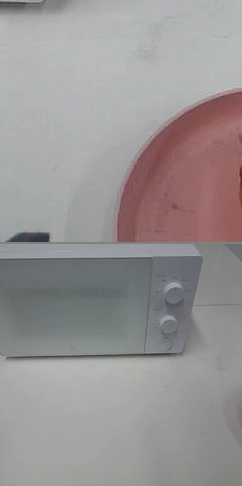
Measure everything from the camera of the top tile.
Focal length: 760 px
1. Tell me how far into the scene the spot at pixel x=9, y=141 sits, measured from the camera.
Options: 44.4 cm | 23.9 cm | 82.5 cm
44.4 cm
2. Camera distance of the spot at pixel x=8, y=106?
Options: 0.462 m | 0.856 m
0.462 m
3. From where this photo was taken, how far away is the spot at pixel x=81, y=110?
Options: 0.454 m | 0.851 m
0.454 m
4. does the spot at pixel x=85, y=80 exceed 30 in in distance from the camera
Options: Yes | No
No
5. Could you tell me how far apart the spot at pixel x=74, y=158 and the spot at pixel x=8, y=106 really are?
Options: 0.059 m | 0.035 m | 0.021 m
0.059 m
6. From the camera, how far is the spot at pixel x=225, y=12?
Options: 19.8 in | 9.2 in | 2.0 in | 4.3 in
19.8 in
